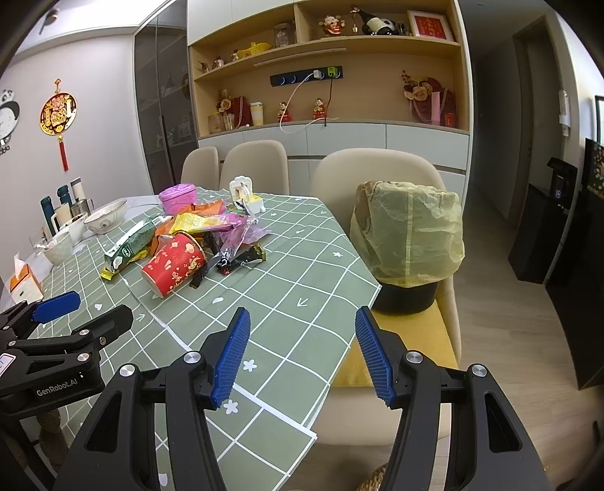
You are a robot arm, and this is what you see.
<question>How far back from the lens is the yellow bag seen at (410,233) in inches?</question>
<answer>Estimated at 15.0 inches.</answer>
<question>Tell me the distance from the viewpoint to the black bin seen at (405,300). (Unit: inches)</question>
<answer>18.0 inches from the camera.</answer>
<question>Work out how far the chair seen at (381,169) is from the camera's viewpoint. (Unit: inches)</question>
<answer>Around 22.1 inches.</answer>
